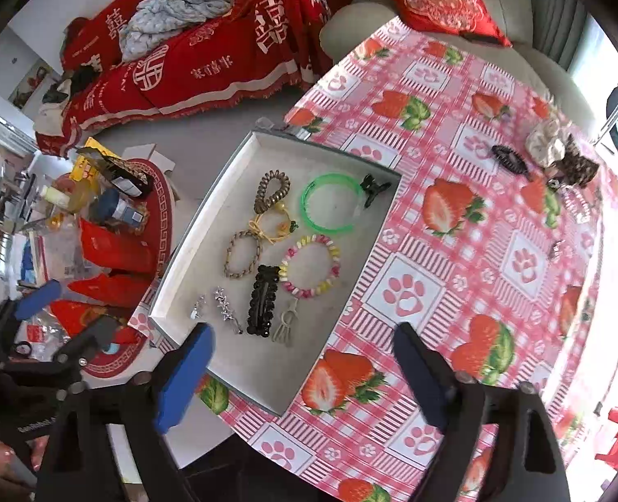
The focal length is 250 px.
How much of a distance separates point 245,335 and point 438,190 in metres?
0.292

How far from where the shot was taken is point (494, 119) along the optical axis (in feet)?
0.957

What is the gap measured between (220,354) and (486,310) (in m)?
0.318

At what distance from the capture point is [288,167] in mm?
321

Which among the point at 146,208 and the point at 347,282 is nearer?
the point at 347,282

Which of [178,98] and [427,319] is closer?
[427,319]

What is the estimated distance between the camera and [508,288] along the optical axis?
0.232 meters

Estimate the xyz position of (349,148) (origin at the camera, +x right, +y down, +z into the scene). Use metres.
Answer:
(0.055, -0.139, 0.319)

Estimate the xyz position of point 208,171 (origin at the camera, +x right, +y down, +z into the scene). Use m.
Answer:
(-0.454, -0.364, 1.045)

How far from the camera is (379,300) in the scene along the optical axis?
0.262 m

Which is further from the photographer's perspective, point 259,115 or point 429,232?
point 259,115

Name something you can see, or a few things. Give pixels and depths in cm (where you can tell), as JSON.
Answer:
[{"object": "round white side table", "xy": [132, 371]}, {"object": "green bangle", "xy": [329, 202]}, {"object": "white tray", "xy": [210, 241], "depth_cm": 31.5}, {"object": "silver star clip", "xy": [225, 307], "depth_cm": 28.1}, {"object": "bead bracelet", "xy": [311, 272]}, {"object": "black hair clip", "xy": [263, 301], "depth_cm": 27.2}]

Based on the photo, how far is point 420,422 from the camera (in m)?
0.215

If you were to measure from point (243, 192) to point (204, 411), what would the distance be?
920 mm

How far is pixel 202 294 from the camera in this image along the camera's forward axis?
0.297 meters

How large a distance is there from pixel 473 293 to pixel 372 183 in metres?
0.173

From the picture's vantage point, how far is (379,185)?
27.9cm

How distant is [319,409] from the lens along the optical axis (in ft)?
0.794
